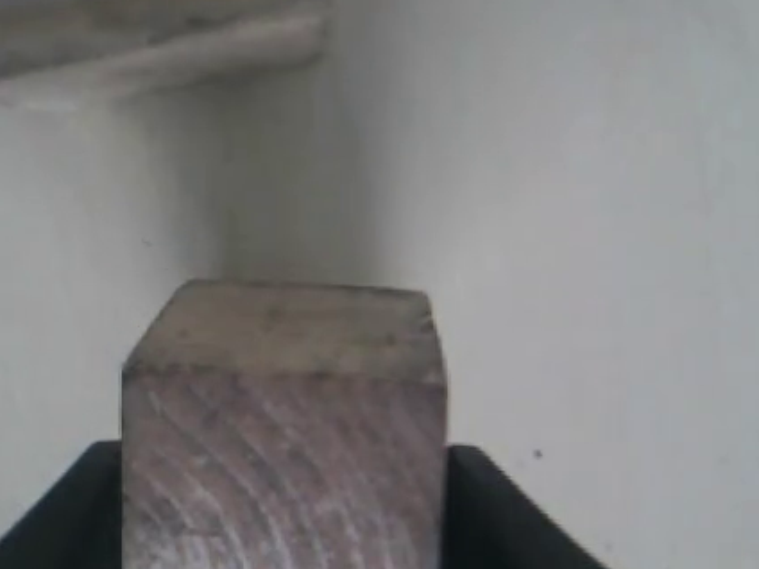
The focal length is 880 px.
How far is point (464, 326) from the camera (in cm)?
16.1
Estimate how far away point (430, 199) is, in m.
0.158
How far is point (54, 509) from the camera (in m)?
0.094
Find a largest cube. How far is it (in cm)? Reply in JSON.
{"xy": [285, 407], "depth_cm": 9.3}
